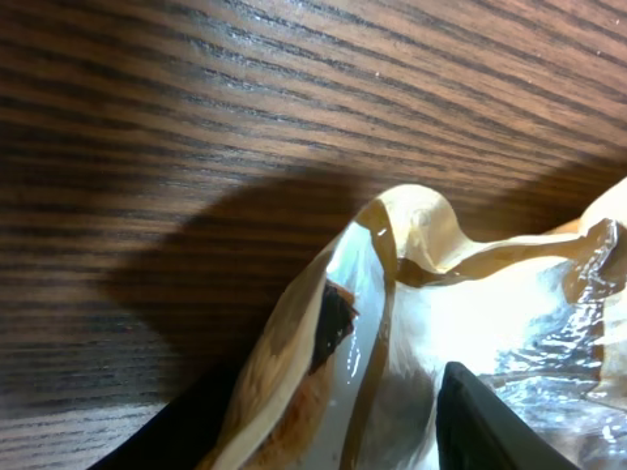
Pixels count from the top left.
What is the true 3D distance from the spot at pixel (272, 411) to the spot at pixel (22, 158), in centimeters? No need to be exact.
about 6 centimeters
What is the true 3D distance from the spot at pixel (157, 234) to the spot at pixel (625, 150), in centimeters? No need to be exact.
about 12 centimeters
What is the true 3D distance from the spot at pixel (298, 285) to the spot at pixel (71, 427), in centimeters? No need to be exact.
about 5 centimeters
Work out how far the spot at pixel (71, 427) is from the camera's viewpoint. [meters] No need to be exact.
about 0.09 meters
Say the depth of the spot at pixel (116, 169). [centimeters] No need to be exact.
about 7 centimeters
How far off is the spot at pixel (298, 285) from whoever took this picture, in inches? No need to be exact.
about 3 inches
